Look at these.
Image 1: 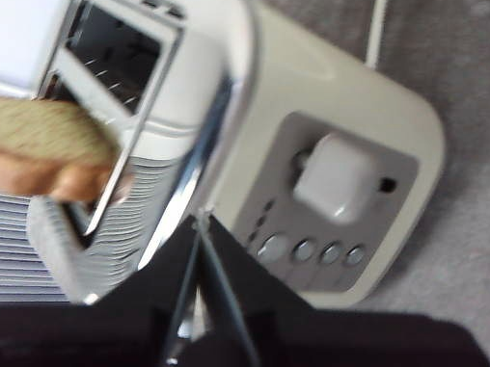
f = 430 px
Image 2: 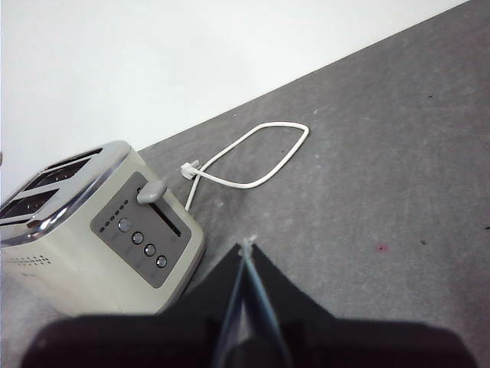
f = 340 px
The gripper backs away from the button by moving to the right.
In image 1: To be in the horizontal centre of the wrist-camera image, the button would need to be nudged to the left.
